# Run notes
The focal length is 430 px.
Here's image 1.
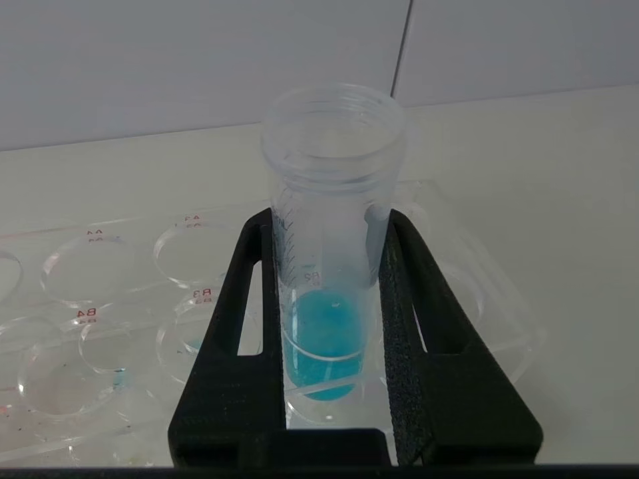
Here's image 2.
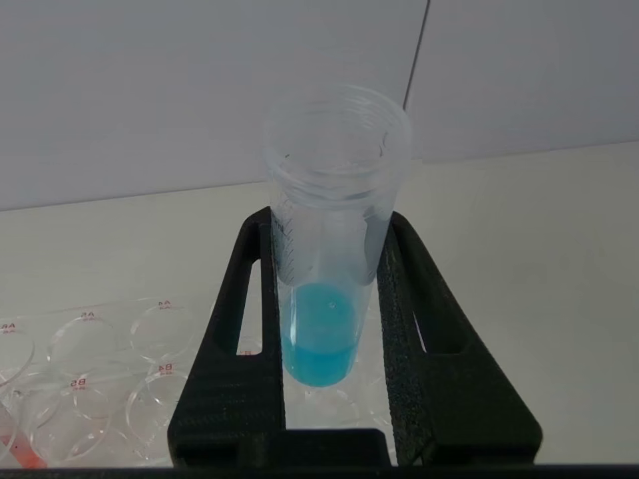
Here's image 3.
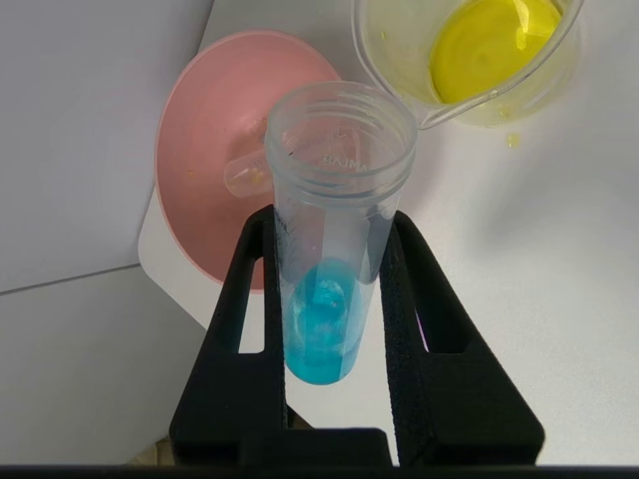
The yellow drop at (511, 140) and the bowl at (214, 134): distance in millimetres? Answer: 190
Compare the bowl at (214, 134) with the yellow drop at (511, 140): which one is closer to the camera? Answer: yellow drop
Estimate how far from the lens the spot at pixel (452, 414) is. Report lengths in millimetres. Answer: 69
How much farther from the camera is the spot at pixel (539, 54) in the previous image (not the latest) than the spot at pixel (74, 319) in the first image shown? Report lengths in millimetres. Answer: 180
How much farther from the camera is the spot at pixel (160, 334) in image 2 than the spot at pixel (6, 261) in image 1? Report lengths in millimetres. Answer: 51
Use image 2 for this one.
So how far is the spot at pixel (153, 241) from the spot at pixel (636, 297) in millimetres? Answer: 381
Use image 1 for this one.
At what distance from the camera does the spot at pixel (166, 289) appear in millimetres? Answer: 227
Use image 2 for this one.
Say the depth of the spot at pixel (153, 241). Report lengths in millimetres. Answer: 341
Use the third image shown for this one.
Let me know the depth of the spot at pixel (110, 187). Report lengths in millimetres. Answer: 347
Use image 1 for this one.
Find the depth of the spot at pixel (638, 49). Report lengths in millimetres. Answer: 384
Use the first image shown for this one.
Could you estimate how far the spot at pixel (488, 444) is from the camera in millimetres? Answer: 65
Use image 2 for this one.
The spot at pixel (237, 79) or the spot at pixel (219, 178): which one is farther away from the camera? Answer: spot at pixel (219, 178)
